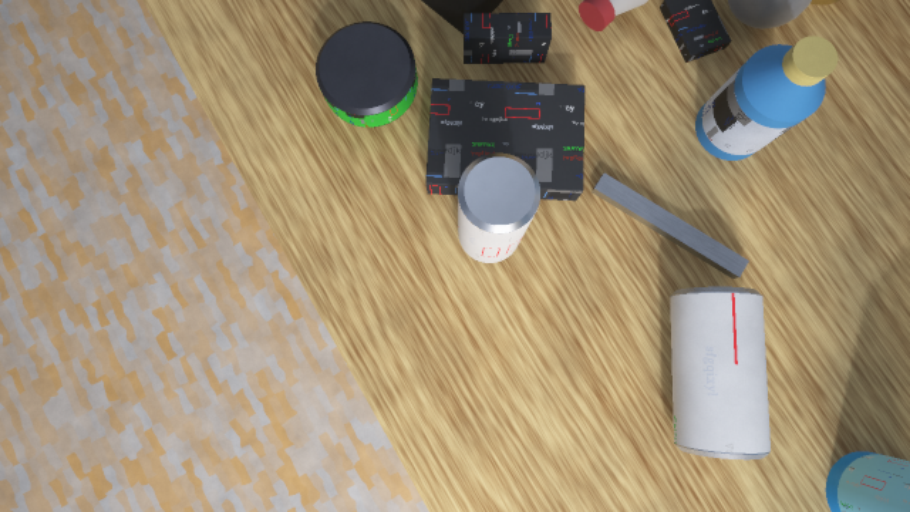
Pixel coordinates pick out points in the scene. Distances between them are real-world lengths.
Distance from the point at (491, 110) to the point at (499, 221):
15.6 cm
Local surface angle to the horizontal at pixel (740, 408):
1°
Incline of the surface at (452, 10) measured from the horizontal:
90°
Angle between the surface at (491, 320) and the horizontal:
0°
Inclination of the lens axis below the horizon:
81°
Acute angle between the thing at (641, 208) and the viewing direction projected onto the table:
54°
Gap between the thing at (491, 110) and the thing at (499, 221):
0.6 cm
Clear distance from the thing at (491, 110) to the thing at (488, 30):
3.0 cm
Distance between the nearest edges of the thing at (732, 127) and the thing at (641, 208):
7.0 cm
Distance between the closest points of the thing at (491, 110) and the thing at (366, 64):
1.5 cm
